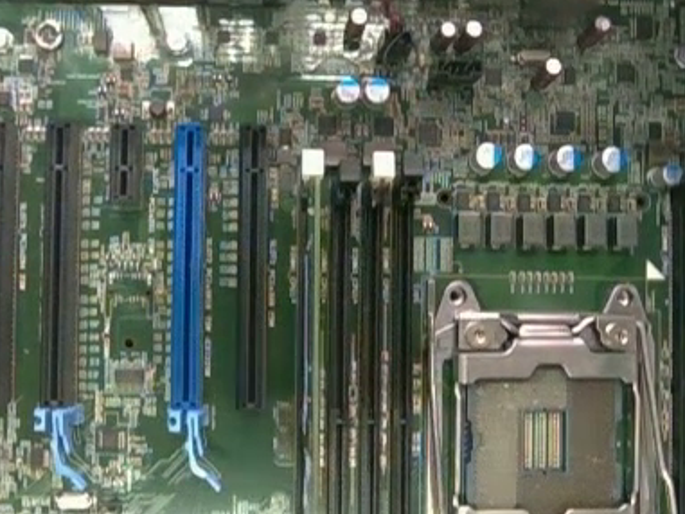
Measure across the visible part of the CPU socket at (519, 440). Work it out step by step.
Actual size ≈ 7.7 cm
Edges: (427, 440), (662, 440)
Apparent size = 662 − 427 = 235 px
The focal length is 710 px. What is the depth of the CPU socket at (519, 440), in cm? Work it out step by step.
Depth = focal length × actual size / apparent size = 710 × 7.7 / 235 = 23.3 cm
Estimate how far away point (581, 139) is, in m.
0.235
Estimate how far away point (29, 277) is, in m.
0.229
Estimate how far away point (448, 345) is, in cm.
22.9
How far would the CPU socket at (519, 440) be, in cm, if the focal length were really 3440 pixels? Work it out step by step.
Depth = focal length × actual size / apparent size = 3440 × 7.7 / 235 = 112.7 cm
